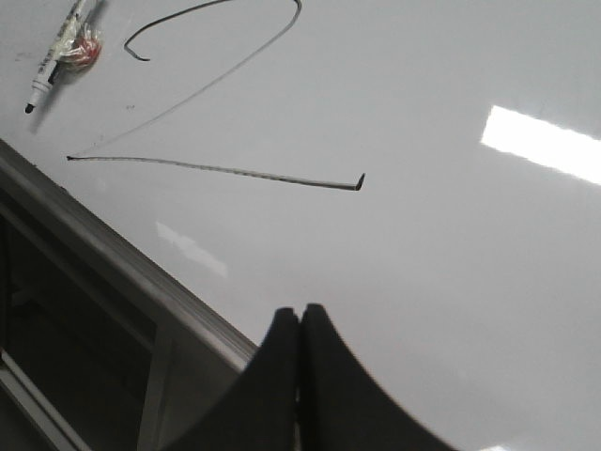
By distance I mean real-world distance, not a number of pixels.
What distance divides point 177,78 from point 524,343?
30.8 cm

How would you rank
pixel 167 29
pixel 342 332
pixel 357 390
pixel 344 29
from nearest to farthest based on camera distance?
pixel 357 390
pixel 342 332
pixel 344 29
pixel 167 29

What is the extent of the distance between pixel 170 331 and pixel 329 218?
137mm

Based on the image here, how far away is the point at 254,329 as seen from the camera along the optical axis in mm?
291

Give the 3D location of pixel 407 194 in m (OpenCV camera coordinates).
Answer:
(0.065, -0.014, 0.292)

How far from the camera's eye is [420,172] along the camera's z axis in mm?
294

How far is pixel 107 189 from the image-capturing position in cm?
35.5

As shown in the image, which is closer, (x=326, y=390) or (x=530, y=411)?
(x=326, y=390)

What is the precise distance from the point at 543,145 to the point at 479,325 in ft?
0.379

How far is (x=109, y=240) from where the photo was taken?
13.22 inches

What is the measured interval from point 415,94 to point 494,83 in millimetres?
49

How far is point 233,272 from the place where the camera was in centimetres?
30.7

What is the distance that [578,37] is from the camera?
0.292m

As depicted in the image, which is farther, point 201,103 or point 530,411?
point 201,103

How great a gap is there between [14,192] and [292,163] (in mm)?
236

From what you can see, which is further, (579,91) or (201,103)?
(201,103)

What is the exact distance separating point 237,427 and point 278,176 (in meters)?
0.261

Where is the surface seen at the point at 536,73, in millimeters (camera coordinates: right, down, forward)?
(147, -90, 293)

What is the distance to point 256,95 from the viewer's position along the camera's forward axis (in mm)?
346

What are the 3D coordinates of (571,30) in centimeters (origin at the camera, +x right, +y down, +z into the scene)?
(17.0, -11.7, 29.4)

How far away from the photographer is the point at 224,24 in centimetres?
37.5

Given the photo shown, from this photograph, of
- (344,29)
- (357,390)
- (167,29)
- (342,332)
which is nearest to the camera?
(357,390)

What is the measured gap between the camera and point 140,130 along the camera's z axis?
1.199ft
